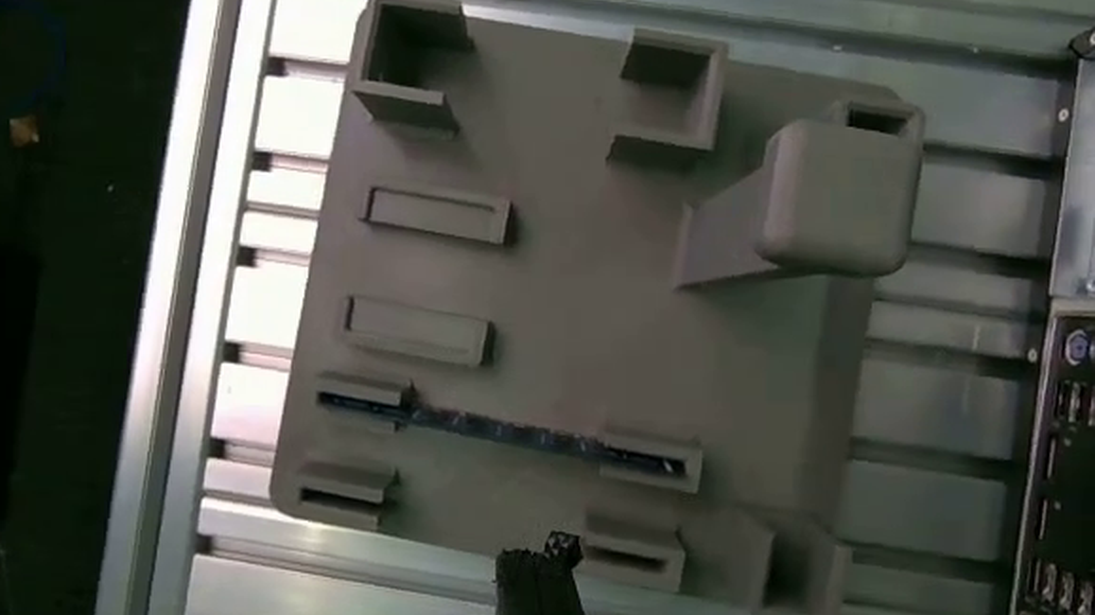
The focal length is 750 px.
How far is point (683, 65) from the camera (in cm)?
26.6
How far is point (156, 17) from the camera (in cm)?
116.1
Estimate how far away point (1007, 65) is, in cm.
29.1
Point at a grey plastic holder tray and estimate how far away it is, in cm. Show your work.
Pixel: (547, 345)
Edge pixels: (316, 247), (861, 349)
Span in pixels = sqrt((861 - 316)^2 + (349 - 247)^2) = 554 px
Actual span ≈ 21.5 cm
Depth = focal length * actual span / span in pixels = 750 * 21.5 / 554 = 29.1 cm
